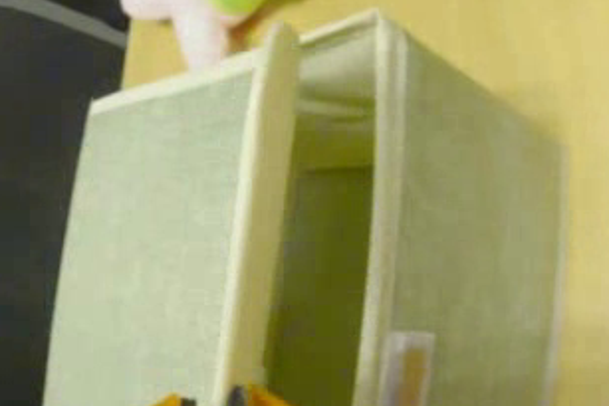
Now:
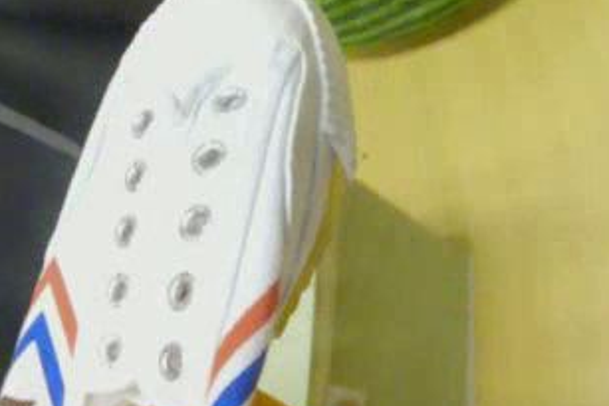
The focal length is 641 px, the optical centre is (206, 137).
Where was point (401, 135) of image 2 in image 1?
[451, 10]
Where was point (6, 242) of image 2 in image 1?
[44, 134]
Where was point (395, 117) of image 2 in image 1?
out of view
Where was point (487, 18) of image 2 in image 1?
out of view
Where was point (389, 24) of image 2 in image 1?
out of view
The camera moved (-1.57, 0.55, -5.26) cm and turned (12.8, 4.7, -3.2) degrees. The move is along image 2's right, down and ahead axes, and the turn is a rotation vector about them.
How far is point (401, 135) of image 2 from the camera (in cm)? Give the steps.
In image 1: (451, 10)
Lens distortion: too large to triangulate
Depth ≈ 48.2 cm
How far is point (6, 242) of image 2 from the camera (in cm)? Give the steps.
In image 1: (44, 134)
Lens distortion: too large to triangulate
Depth ≈ 100.9 cm
